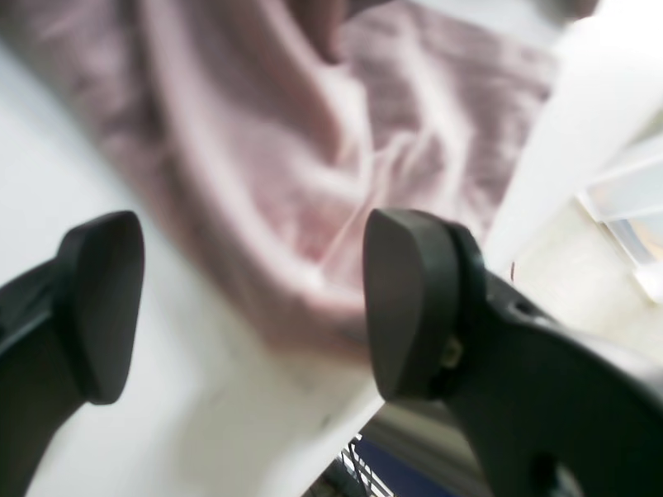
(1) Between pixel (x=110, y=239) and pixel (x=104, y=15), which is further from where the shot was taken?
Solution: pixel (x=104, y=15)
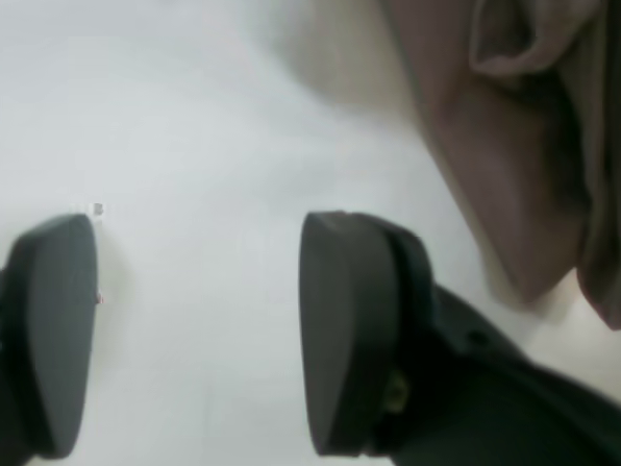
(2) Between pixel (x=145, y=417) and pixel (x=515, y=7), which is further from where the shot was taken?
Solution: pixel (x=515, y=7)
